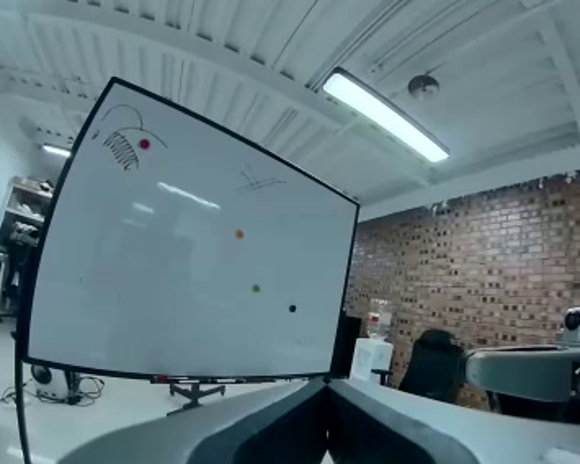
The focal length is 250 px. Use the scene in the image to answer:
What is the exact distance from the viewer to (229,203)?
89.6 centimetres

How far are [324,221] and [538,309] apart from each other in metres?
1.796

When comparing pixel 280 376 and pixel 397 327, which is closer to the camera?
pixel 280 376

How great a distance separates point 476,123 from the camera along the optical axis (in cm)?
178.9

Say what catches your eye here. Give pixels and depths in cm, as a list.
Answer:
- whiteboard (180, 288): 76.7 cm

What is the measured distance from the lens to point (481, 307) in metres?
1.669

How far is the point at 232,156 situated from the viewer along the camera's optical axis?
3.025 ft

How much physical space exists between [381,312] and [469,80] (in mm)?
2299

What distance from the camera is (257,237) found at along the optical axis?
37.12 inches

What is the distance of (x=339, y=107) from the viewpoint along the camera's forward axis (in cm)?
221.4

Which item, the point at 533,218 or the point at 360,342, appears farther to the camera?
the point at 360,342

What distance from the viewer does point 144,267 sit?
717 millimetres

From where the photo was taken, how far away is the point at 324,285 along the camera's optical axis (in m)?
1.100

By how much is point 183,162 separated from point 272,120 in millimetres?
2056

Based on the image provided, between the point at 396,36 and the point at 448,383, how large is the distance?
2.675 metres

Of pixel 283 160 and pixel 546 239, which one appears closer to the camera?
pixel 283 160

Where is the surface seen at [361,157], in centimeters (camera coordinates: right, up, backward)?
(84.0, 90.7, -285.1)

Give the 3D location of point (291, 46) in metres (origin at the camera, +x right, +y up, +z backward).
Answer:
(-0.026, 1.420, -1.704)
